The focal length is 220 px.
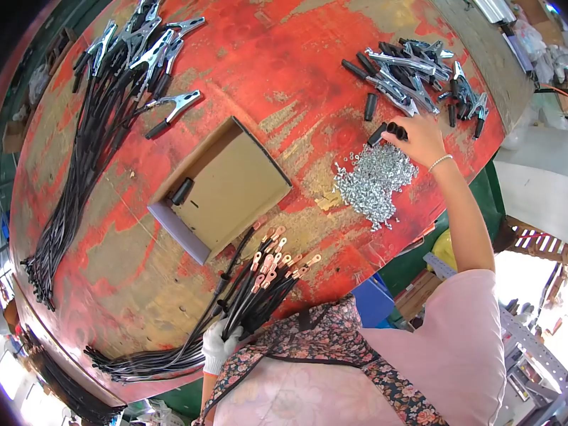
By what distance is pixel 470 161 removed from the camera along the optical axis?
0.440 meters

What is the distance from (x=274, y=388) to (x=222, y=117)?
0.452m

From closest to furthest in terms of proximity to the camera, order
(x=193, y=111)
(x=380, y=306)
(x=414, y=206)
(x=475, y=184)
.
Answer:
(x=193, y=111) → (x=414, y=206) → (x=380, y=306) → (x=475, y=184)

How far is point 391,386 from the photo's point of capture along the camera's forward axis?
143mm

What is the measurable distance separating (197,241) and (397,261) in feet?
4.276

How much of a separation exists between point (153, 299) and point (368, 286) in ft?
2.403

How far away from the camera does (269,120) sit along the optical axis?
0.403 meters

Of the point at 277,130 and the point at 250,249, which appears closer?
the point at 277,130

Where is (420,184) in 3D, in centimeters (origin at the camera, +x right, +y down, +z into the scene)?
(33.0, -7.5, 45.4)

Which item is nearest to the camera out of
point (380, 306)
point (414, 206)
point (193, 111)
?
point (193, 111)

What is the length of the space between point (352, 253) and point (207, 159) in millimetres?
381

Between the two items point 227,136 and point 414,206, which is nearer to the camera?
point 227,136

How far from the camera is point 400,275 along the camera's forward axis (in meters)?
1.343

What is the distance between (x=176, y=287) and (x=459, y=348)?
577 mm

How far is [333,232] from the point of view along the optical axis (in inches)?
18.52

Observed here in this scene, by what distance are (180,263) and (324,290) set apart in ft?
1.172

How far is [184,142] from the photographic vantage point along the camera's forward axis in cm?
39.9

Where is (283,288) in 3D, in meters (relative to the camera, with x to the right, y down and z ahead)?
(-0.002, 0.174, 0.481)

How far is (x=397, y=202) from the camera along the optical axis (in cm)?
45.9

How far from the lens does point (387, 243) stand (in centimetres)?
48.6

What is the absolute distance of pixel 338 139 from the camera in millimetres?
419

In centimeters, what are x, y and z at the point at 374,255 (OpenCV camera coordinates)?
(21.9, 10.2, 48.8)

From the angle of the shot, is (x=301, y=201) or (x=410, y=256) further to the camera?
(x=410, y=256)
